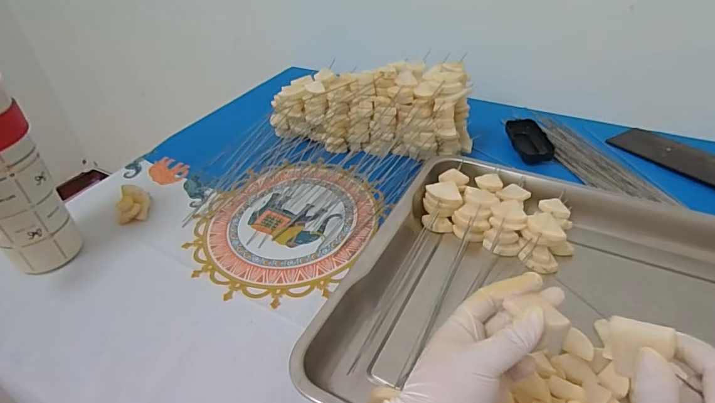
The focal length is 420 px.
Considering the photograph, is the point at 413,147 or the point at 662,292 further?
the point at 413,147

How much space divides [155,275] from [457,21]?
2.468 ft

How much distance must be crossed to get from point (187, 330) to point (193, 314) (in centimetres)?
2.2

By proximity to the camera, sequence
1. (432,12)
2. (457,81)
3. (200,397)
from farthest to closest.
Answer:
(432,12)
(457,81)
(200,397)

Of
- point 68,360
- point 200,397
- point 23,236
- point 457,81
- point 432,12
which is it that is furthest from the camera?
point 432,12

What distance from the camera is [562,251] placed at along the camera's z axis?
0.509m

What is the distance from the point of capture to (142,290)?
1.677ft

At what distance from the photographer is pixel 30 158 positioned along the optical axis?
0.476 metres

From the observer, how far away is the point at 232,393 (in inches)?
16.04

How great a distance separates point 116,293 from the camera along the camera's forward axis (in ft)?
1.685

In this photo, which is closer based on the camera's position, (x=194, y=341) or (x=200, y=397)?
(x=200, y=397)

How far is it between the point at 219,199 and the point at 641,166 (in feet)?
2.140

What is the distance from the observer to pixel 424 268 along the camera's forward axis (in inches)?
20.01

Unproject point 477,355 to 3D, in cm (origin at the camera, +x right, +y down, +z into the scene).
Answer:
(7.8, 10.0, 27.2)

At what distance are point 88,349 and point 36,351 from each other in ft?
0.197

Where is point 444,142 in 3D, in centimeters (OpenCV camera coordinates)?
(13.4, -9.2, 64.8)

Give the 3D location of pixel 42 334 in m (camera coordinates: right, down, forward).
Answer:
(-0.361, 0.153, 0.480)

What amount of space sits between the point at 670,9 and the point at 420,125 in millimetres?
533

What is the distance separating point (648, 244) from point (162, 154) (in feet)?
2.518

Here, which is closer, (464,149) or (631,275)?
(631,275)

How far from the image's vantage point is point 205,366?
42.8 cm

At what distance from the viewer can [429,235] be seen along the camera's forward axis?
554 millimetres

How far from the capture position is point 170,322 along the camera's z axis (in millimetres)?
471
